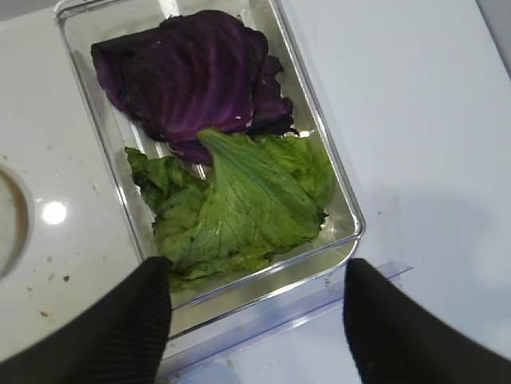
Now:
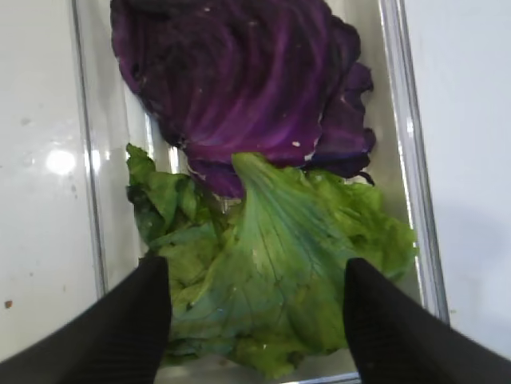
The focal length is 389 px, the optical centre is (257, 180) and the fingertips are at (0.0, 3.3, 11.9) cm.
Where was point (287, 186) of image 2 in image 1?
[237, 145]
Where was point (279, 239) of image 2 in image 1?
[242, 184]
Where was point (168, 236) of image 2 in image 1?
[168, 201]
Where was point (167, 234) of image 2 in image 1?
[167, 200]
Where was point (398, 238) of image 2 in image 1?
[320, 164]
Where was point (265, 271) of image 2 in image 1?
[238, 207]
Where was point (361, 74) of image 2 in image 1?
[272, 62]
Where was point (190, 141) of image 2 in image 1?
[167, 132]
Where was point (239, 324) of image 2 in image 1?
[228, 244]
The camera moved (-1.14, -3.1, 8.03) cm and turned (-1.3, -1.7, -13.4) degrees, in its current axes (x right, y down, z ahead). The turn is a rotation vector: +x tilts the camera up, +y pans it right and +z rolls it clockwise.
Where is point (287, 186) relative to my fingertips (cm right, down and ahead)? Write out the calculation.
Match in image 1: (237, 145)
Lens distortion: small
Corrected for the turn = (237, 145) rotated by (1.3, 1.7, 13.4) degrees = (258, 134)
Disparity in y = 134 - 186 = -52 px
Pixels from centre = 134 - 180 = -46 px
Depth = (focal length * move down - pixels from centre * move ahead) / disparity = (389 * (-3.1) - (-46) * 8.03) / (-52) = (-1205.9 - (-369.38)) / (-52) = -836.52 / (-52) = 16.1 cm
Right of the camera = (x - centre x) * depth / focal length = (287 - 257) * 16.1 / 389 = 1.2 cm
Down from the camera = (y - centre y) * depth / focal length = (186 - 180) * 16.1 / 389 = 0.2 cm
Offset = (right, down, depth) - fingertips = (1.2, 0.2, 16.1) - (0.0, 3.3, 11.9) = (1.2, -3.1, 4.2) cm
Between the fingers? no
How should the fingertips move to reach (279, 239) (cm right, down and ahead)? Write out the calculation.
Match in image 1: (242, 184)
Lens distortion: small
Corrected for the turn = (242, 184) rotated by (1.3, 1.7, 13.4) degrees = (254, 173)
Disparity in y = 173 - 239 = -66 px
Pixels from centre = 173 - 180 = -7 px
Depth = (focal length * move down - pixels from centre * move ahead) / disparity = (389 * (-3.1) - (-7) * 8.03) / (-66) = (-1205.9 - (-56.21)) / (-66) = -1149.69 / (-66) = 17.4 cm
Right of the camera = (x - centre x) * depth / focal length = (279 - 257) * 17.4 / 389 = 1.0 cm
Down from the camera = (y - centre y) * depth / focal length = (239 - 180) * 17.4 / 389 = 2.6 cm
Offset = (right, down, depth) - fingertips = (1.0, 2.6, 17.4) - (0.0, 3.3, 11.9) = (1.0, -0.7, 5.5) cm
Between the fingers? no
